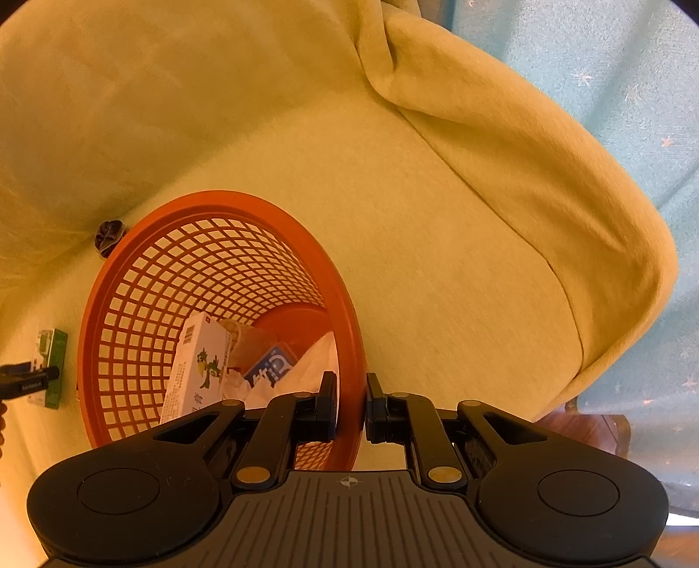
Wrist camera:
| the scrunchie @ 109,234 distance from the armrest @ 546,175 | 56.7 centimeters. |
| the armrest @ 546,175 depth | 30.1 centimeters. |
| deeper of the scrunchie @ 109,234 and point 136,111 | The scrunchie @ 109,234. |
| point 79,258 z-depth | 37.1 centimeters. |
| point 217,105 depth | 35.8 centimeters. |
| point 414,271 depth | 37.4 centimeters. |
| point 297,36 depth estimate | 32.7 centimeters. |
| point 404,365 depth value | 34.3 centimeters. |
